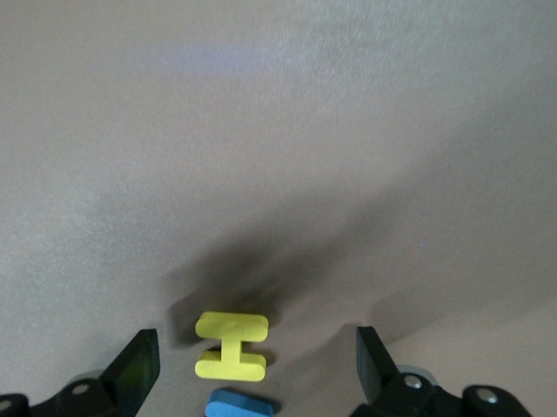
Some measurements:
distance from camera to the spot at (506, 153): 14 cm
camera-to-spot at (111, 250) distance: 15 cm
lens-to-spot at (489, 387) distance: 10 cm
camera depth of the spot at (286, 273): 15 cm
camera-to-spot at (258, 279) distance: 15 cm
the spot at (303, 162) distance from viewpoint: 14 cm
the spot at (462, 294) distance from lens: 15 cm
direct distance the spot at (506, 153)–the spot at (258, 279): 12 cm
